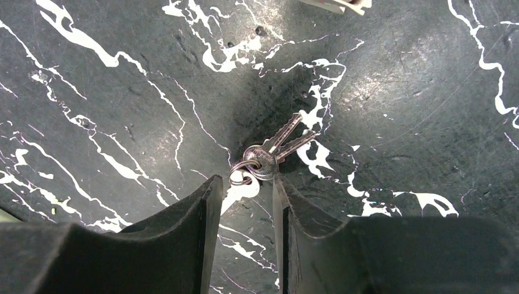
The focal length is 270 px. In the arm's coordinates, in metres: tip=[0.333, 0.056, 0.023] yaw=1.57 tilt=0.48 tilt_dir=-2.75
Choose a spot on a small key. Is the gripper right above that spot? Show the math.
Small key: at (269, 153)
Where the gripper would land: (249, 172)
Offset right in the image ≈ 0.012 m
Offset up in the image ≈ 0.014 m
Image right, in the arm's axes = (cos(yaw), sin(yaw)) = (cos(1.57), sin(1.57)) = (0.001, 1.000)
Image up, in the arm's axes = (-sin(yaw), cos(yaw)) = (-1.000, 0.001)
Move = offset right · image right + offset up · image up = 0.012 · (0.001, 1.000) + 0.014 · (-1.000, 0.001) = (-0.014, 0.012) m
Target = tip + move = (0.333, 0.056) + (-0.014, 0.012) = (0.319, 0.068) m
Distance to move = √((-0.014)² + 0.012²) = 0.018 m
Lined up (within 0.02 m)? 0.018 < 0.02, so yes
